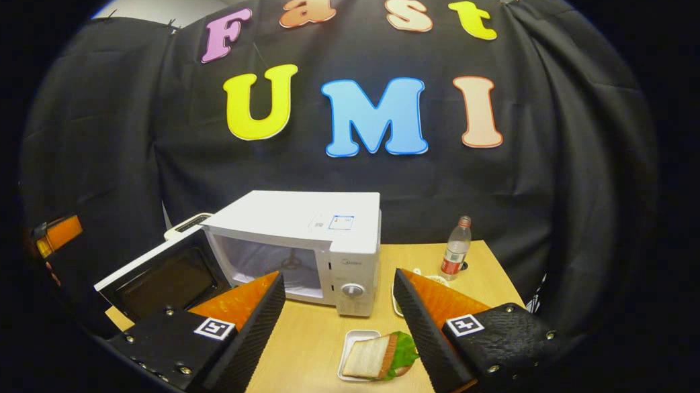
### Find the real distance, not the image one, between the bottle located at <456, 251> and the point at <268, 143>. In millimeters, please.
Around 737 millimetres.

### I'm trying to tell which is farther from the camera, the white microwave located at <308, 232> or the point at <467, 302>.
The white microwave located at <308, 232> lies farther out.

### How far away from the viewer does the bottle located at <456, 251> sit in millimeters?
Its depth is about 508 millimetres.

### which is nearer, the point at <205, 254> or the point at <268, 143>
That's the point at <205, 254>.

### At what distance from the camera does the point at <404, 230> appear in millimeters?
The depth is 794 millimetres.

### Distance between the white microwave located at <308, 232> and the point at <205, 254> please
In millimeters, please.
My estimate is 302 millimetres.

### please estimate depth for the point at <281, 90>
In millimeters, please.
Estimated at 641 millimetres.

